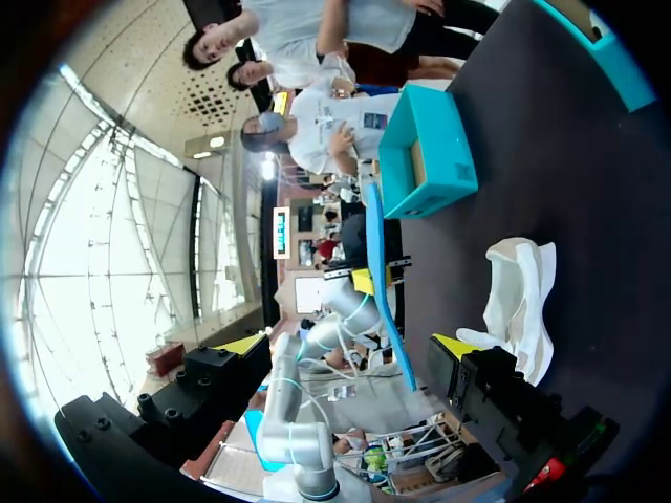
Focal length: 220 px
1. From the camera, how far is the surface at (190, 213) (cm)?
Approx. 527.9 cm.
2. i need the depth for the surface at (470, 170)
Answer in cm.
Approx. 43.0 cm.
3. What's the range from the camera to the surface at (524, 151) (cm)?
Approx. 26.9 cm.
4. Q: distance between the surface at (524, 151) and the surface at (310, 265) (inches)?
Approx. 288.3 in.
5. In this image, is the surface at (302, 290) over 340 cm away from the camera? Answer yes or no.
Yes.
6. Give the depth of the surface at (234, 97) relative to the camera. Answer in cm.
Approx. 472.8 cm.
